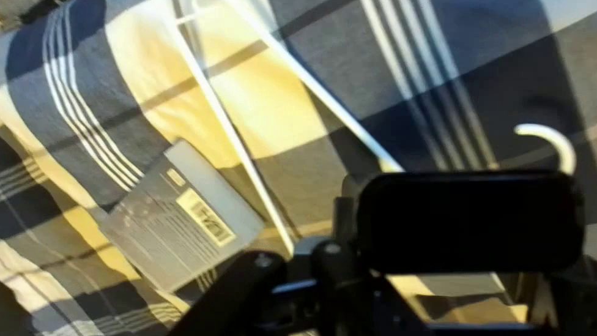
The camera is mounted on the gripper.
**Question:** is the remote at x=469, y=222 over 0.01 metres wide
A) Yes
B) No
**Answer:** A

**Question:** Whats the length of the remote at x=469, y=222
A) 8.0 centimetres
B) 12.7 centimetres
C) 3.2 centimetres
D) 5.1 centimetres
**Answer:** D

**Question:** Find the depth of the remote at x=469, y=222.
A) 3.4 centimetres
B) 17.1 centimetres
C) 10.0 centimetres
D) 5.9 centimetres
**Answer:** C

